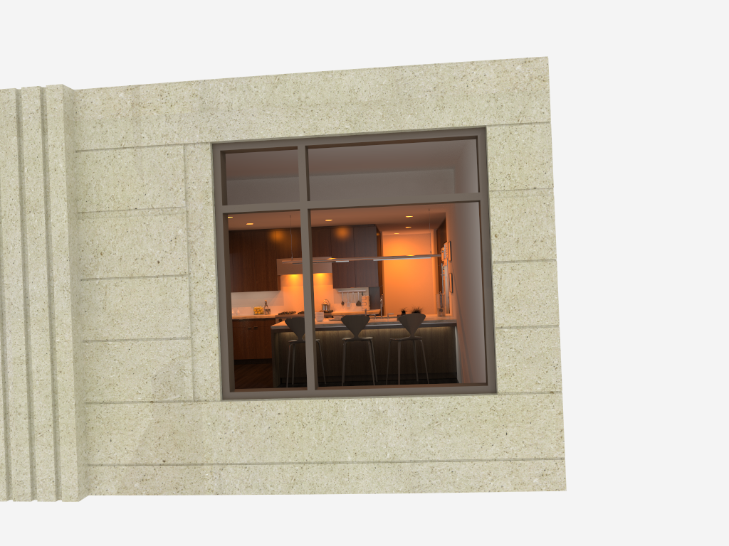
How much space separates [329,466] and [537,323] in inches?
82.1

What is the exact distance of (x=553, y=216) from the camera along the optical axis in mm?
5105

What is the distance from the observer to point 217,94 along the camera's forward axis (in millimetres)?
5332

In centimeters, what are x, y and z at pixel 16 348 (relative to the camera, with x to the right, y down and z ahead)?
(-297, 64, 537)

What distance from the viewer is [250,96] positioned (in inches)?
209

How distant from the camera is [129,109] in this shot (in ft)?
17.8

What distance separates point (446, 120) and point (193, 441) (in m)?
3.42

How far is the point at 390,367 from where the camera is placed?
9473 mm

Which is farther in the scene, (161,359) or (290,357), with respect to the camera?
(290,357)

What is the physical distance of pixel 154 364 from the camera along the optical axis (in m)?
5.39

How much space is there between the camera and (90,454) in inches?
215

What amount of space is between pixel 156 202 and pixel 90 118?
0.96 metres

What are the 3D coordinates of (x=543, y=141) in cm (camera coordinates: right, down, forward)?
(145, -106, 511)

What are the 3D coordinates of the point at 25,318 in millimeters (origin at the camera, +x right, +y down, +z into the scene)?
(-2890, 392, 5390)

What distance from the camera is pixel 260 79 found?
530 cm

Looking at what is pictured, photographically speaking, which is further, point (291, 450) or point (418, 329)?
point (418, 329)

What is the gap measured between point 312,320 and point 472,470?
180 cm

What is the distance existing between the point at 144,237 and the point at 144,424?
5.23ft

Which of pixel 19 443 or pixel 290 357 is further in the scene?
pixel 290 357

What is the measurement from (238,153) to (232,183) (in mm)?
1878

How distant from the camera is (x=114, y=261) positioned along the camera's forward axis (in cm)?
543
